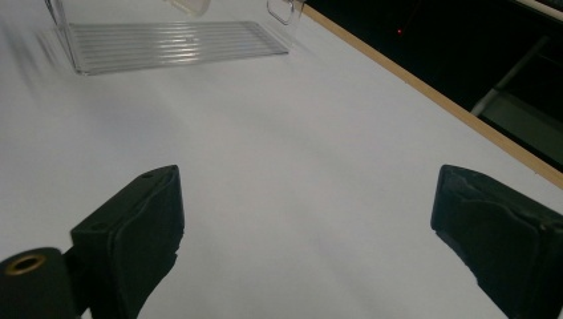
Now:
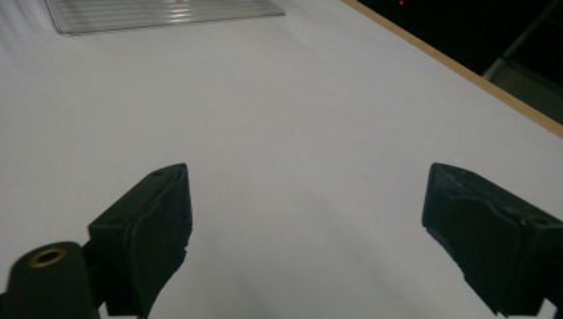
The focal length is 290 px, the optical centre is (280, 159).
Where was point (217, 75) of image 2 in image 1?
[222, 114]
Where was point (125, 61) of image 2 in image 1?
[137, 101]
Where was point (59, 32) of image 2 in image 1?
[78, 72]
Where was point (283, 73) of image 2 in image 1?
[284, 113]
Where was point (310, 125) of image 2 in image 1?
[307, 165]
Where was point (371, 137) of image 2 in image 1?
[365, 178]
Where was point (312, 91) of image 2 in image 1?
[311, 130]
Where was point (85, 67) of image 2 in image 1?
[100, 106]
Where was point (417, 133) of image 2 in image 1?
[409, 174]
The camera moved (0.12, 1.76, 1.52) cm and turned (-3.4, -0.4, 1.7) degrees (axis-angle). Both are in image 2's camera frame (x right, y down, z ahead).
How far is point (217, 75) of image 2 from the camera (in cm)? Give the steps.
Same point in image 1: (222, 114)
Lens distortion: small
Without the rotation = (222, 114) rotated by (3.4, 0.4, -1.7) degrees = (222, 98)
Disparity in y = 98 - 75 = 23 px
Pixels from centre = 98 - 159 = -61 px
Depth = (focal length × move down - pixels from centre × move ahead) / disparity = (290 × 1.76 - (-61) × 1.52) / 23 = (510.4 - (-92.72)) / 23 = 603.12 / 23 = 26.2 cm
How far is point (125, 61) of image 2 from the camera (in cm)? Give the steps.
Same point in image 1: (137, 101)
Lens distortion: small
Without the rotation = (137, 101) rotated by (3.4, 0.4, -1.7) degrees = (136, 87)
Disparity in y = 87 - 61 = 26 px
Pixels from centre = 87 - 159 = -72 px
Depth = (focal length × move down - pixels from centre × move ahead) / disparity = (290 × 1.76 - (-72) × 1.52) / 26 = (510.4 - (-109.44)) / 26 = 619.84 / 26 = 23.8 cm
